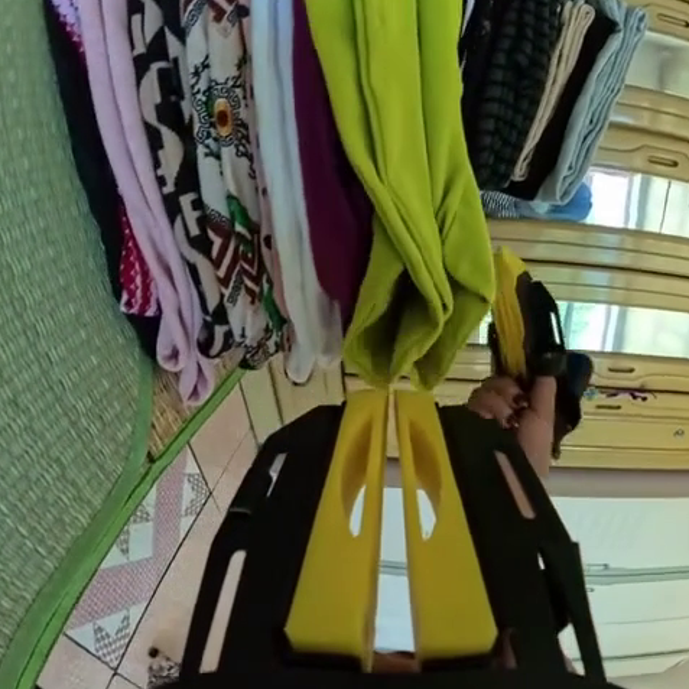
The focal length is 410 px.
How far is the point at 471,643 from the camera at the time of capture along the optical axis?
53mm

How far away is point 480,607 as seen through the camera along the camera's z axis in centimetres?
5.8

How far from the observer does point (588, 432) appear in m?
1.44

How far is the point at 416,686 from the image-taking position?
0.141ft

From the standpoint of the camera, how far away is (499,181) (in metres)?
0.64

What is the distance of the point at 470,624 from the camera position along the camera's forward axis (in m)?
0.06

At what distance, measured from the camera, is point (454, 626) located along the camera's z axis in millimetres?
56

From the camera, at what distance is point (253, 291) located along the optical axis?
275 mm
